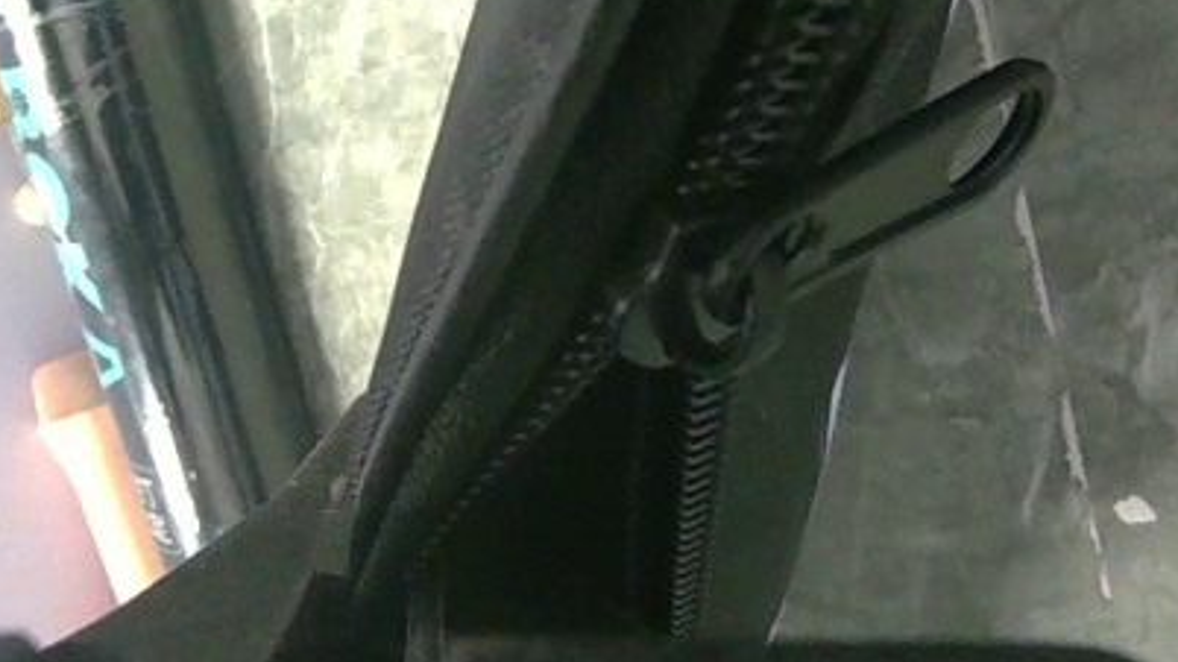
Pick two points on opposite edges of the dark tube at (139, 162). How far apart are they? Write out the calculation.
Real size ≈ 6.6 cm
Edges: (35, 192), (232, 136)
Size in pixels = √((232 - 35)² + (192 - 136)²) = 205 px
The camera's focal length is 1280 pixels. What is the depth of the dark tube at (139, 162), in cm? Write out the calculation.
Depth = focal length × real size / size in pixels = 1280 × 6.6 / 205 = 41.2 cm
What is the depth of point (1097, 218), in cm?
21.2
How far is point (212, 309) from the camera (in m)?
0.422
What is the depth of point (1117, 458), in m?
0.226
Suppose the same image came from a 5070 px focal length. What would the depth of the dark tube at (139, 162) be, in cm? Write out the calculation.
Depth = focal length × real size / size in pixels = 5070 × 6.6 / 205 = 163.2 cm
